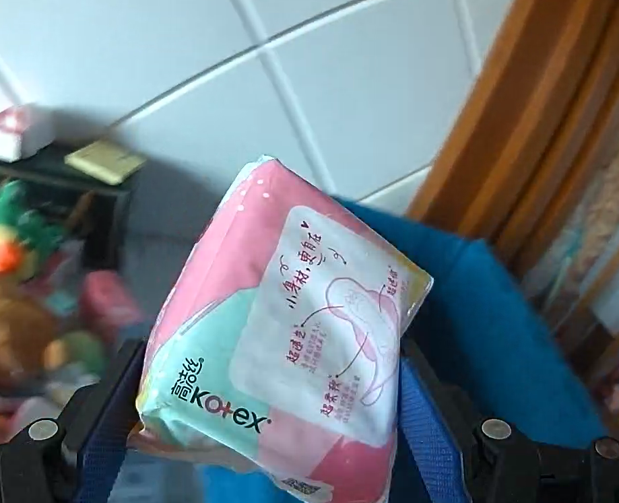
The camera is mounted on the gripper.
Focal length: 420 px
The distance of point 525,209 from the smaller Kotex pack seen at 286,335 is about 946 millimetres.
The straight-line distance between point 335,220 and point 382,203 is 844 millimetres.
The smaller Kotex pack seen at 286,335 appears at a camera distance of 93 millimetres.
The distance from the camera to point 335,220 is 119 millimetres.
Measured in 3D, the distance from point 131,109 to point 363,198 is 523 millimetres.
